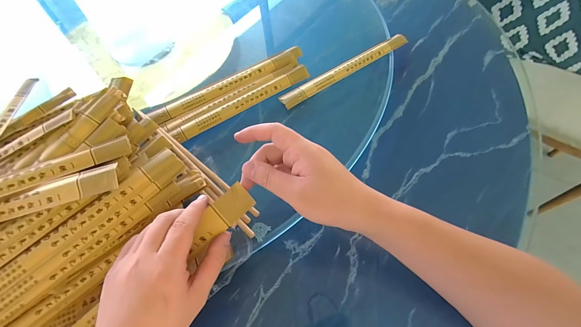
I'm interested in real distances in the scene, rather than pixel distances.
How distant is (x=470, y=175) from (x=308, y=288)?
277 millimetres

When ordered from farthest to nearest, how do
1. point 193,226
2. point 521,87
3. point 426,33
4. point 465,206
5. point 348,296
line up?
point 426,33, point 521,87, point 465,206, point 348,296, point 193,226

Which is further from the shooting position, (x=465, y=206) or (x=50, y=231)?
(x=465, y=206)

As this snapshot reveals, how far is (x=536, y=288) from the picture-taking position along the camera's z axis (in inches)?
9.85

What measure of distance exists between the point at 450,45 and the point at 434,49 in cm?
3.5

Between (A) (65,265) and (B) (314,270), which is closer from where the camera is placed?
(A) (65,265)

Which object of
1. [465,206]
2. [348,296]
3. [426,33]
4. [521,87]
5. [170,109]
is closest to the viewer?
[348,296]

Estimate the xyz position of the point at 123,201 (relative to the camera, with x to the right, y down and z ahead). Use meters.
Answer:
(-0.176, 0.040, 0.290)

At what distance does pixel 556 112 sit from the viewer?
3.031 ft

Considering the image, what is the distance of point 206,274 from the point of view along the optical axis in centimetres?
25.8

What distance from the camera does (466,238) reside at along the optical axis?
0.269 meters

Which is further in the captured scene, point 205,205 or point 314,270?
point 314,270

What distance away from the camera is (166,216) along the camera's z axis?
259 millimetres

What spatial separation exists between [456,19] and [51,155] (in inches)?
29.16

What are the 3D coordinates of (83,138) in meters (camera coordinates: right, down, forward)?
(-0.229, -0.028, 0.303)

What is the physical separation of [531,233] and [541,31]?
76.9 centimetres

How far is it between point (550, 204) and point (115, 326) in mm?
1403

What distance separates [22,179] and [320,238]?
0.327m

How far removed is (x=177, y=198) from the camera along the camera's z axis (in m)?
0.316

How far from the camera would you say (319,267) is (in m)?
0.340

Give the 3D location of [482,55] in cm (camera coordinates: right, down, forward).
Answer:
(36.5, -20.4, 51.9)

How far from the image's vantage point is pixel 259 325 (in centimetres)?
31.1

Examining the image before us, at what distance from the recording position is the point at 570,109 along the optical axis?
0.892 metres
